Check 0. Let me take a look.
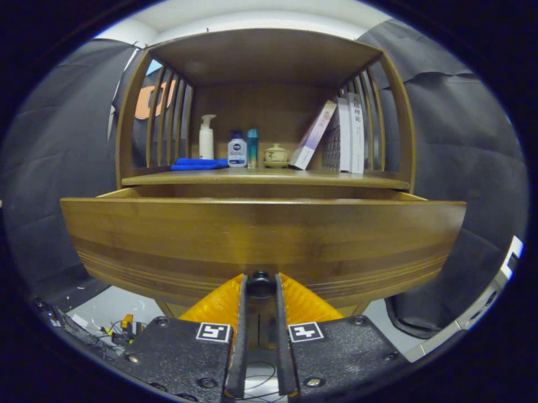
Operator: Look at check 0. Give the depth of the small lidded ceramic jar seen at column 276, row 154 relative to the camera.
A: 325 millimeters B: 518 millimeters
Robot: B
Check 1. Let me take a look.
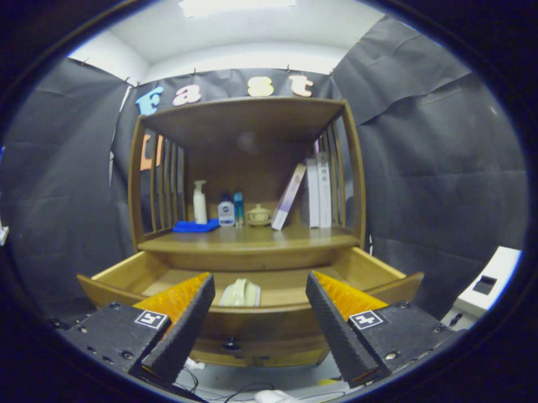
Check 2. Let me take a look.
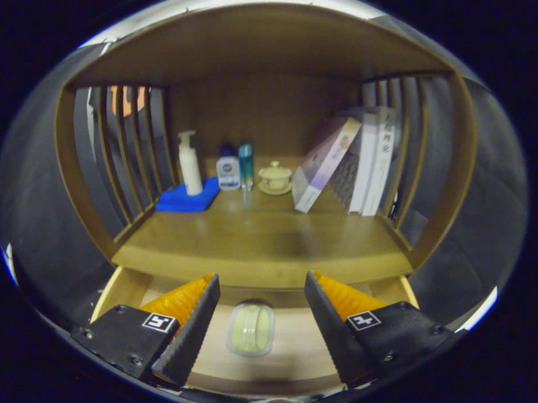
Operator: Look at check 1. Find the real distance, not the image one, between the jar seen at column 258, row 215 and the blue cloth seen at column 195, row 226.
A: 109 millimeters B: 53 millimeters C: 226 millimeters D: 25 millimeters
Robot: C
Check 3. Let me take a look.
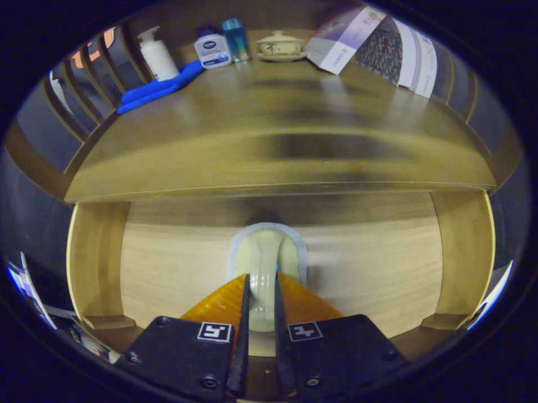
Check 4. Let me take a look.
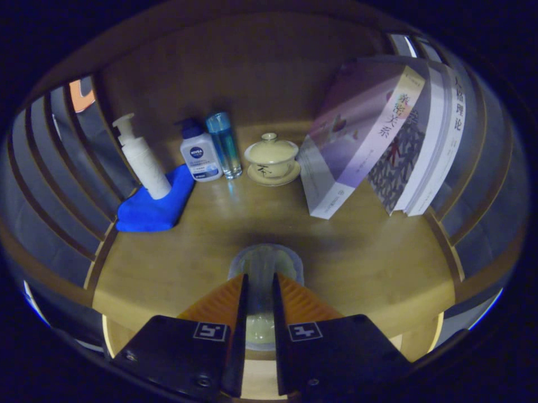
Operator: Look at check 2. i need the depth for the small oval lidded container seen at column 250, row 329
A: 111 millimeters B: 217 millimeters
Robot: B
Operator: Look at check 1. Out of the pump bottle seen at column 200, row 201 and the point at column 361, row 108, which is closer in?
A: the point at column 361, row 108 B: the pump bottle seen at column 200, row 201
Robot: B
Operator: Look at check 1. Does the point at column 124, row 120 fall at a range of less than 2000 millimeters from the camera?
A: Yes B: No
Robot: A
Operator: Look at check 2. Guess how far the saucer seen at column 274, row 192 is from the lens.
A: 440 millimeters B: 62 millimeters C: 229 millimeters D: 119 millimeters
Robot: A
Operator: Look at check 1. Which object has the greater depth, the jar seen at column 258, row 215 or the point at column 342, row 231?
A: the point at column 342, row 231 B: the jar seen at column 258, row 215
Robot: B
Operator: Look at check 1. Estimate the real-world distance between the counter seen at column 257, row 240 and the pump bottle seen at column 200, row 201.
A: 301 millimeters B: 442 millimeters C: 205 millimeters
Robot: A
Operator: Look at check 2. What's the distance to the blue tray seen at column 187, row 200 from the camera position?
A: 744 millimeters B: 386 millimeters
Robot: B
